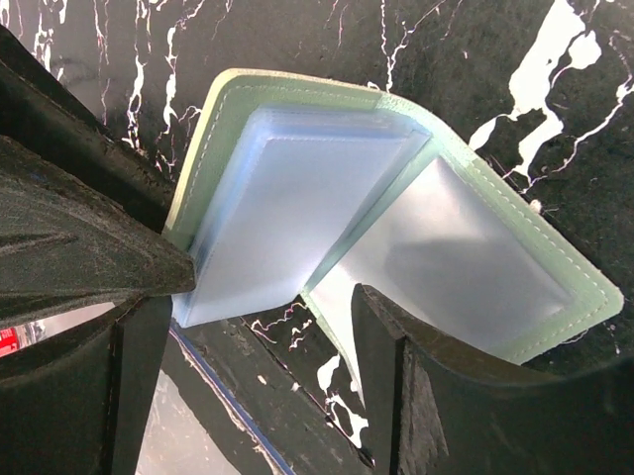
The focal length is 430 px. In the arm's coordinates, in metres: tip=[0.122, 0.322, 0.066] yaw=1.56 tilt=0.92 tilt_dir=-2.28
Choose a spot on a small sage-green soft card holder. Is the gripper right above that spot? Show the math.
Small sage-green soft card holder: pixel (448, 244)
Spot straight below the gripper: (297, 275)
Gap right in the picture ≈ 0.046 m
Gap up in the picture ≈ 0.017 m
Picture right, in the arm's axes = (cos(yaw), sin(yaw)) = (cos(1.56), sin(1.56)) = (0.011, 1.000)
Picture up, in the arm's axes = (-sin(yaw), cos(yaw)) = (-1.000, 0.011)
Move = gap right × picture right + gap up × picture up = 0.046 × (0.011, 1.000) + 0.017 × (-1.000, 0.011) = (-0.016, 0.046) m
Target = tip + move = (0.122, 0.322) + (-0.016, 0.046) = (0.106, 0.368) m
Distance to move = √((-0.016)² + 0.046²) = 0.049 m
Lined up (within 0.02 m)? 0.049 ≥ 0.02, so no
